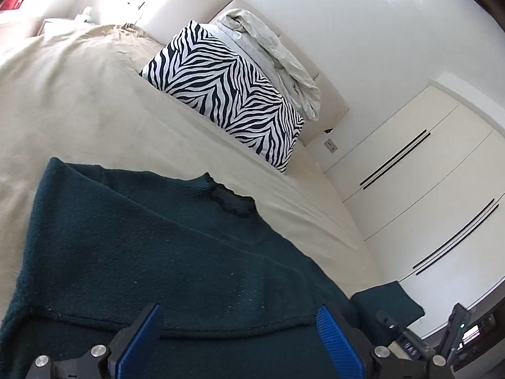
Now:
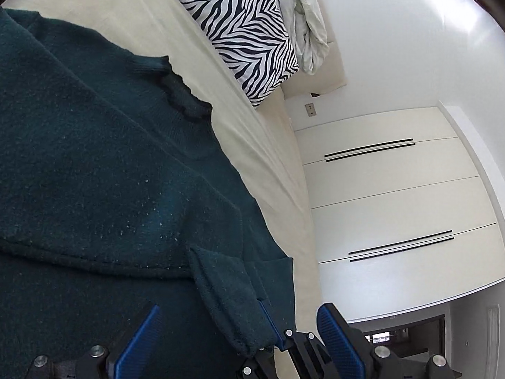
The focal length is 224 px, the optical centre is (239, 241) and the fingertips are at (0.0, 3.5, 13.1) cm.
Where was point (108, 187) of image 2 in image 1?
[211, 285]
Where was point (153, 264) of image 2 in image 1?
[253, 325]
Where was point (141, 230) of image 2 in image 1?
[239, 307]
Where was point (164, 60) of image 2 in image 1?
[207, 177]
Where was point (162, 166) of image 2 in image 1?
[239, 260]
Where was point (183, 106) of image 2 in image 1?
[234, 208]
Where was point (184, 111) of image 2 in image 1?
[235, 211]
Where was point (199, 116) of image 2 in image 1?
[247, 211]
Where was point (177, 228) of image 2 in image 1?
[261, 299]
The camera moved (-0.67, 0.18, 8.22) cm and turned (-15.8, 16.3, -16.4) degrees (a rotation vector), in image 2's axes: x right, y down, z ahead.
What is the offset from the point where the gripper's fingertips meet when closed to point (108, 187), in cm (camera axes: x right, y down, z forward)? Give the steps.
In image 1: (211, 285)
Lens distortion: too large to triangulate
Depth ≈ 12.7 cm
Right of the camera ≈ -8.7 cm
Down from the camera ≈ -3.6 cm
From the fingertips = (right, down, depth) - fingertips = (-8.7, -3.6, 12.7) - (0.0, 3.5, 13.1) = (-8.7, -7.1, -0.4) cm
If I closed now, would that point be between the fingertips? no
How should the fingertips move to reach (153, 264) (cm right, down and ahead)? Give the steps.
In image 1: (253, 325)
Lens distortion: too large to triangulate
Depth ≈ 15.5 cm
Right of the camera ≈ -6.3 cm
Down from the camera ≈ 1.7 cm
From the fingertips = (right, down, depth) - fingertips = (-6.3, 1.7, 15.5) - (0.0, 3.5, 13.1) = (-6.3, -1.8, 2.4) cm
If I closed now, would that point be between the fingertips? no
